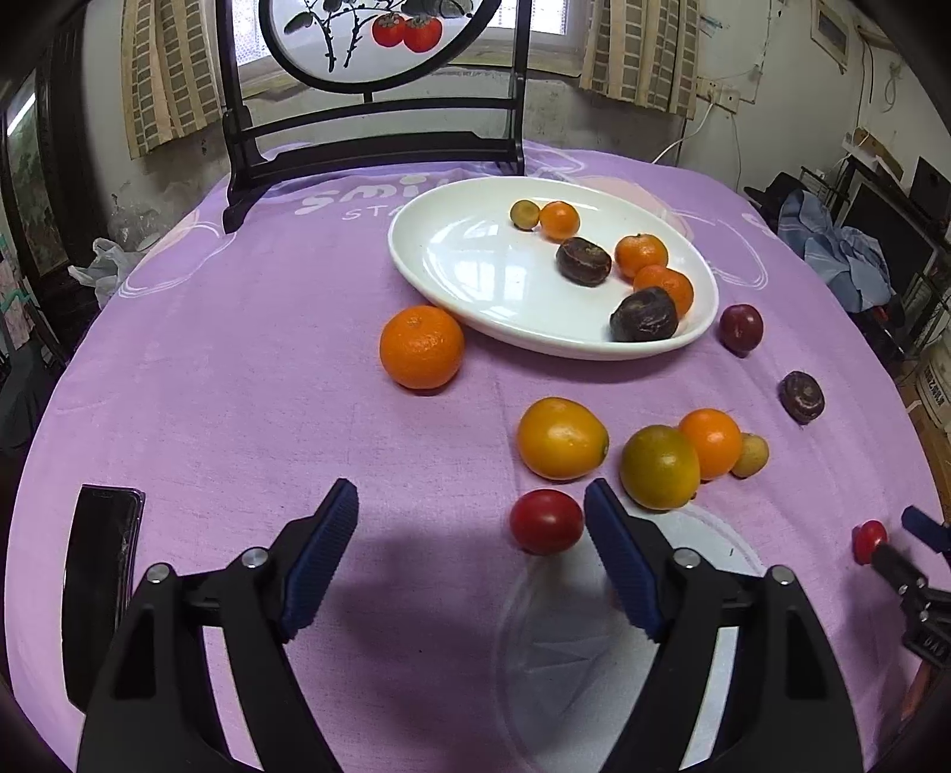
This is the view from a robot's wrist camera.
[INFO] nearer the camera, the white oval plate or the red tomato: The red tomato.
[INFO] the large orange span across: 4.4 centimeters.
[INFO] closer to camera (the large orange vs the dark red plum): The large orange.
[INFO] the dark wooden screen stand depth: 36.0 centimeters.
